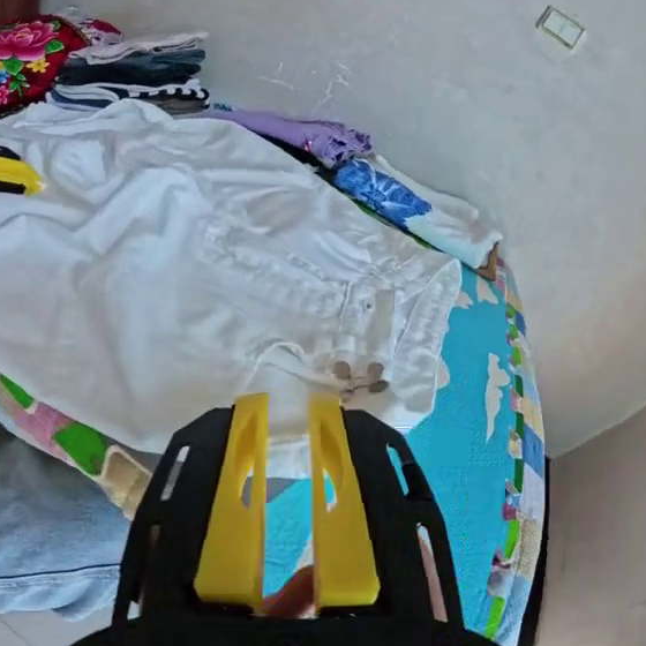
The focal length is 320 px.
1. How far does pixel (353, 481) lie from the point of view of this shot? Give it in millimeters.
76 millimetres
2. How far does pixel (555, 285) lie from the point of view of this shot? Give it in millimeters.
951 millimetres
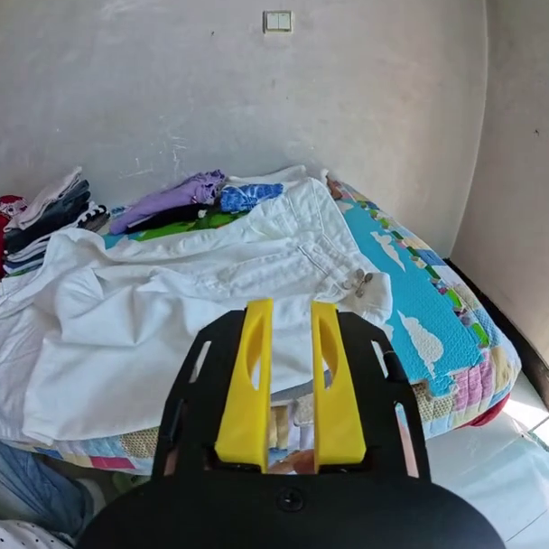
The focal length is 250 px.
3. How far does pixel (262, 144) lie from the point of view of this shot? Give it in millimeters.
1038 millimetres
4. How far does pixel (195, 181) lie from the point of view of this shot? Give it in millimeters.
892 millimetres
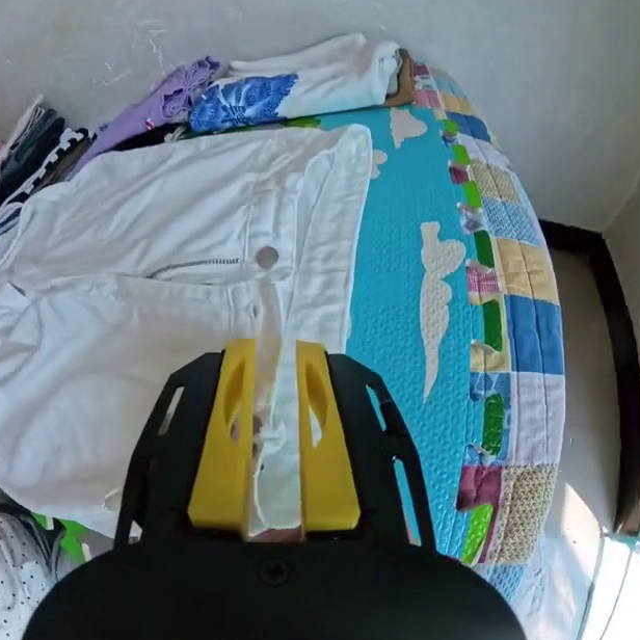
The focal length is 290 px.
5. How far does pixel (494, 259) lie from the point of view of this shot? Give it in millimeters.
272 millimetres
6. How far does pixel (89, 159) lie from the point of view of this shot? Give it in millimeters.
508 millimetres
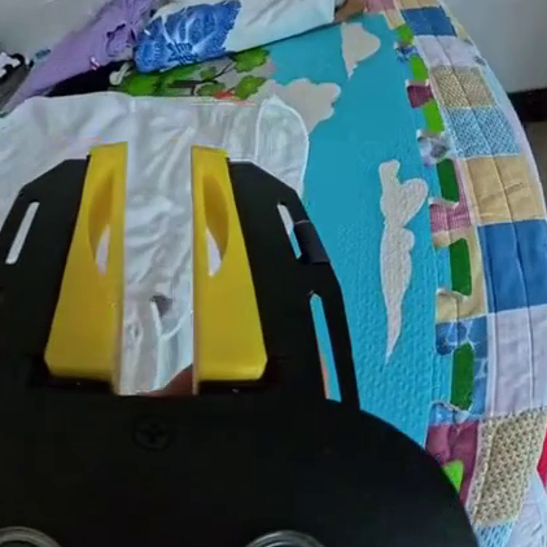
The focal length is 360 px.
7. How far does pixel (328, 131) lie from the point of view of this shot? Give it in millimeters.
398 millimetres
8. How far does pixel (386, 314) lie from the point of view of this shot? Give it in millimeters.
305 millimetres
